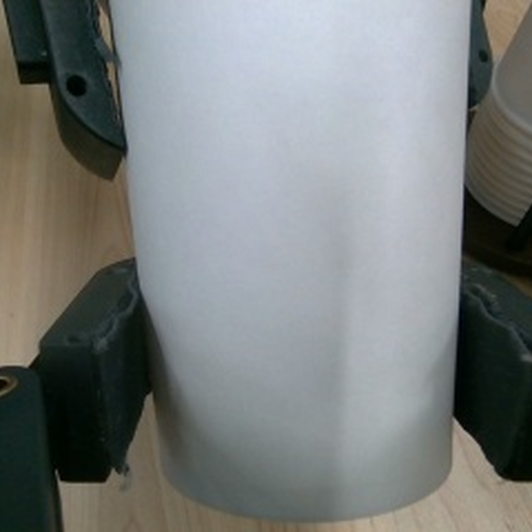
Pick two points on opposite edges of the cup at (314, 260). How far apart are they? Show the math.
Actual size: about 5.3 cm
Endpoints: (136, 260), (459, 260)
Size in pixels = 459 - 136 = 323 px
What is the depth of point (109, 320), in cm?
7.2
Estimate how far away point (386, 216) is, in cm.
6.9
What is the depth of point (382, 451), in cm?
7.5
